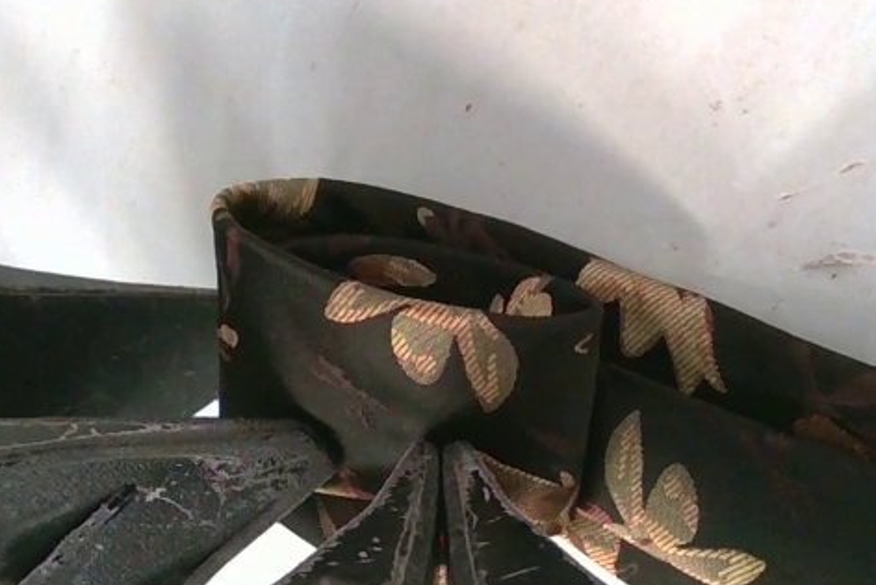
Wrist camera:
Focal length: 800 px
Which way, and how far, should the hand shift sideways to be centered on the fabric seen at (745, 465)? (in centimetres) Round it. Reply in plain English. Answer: Relative to the jaws, the side-to-side position of the fabric seen at (745, 465) is 5 cm right.
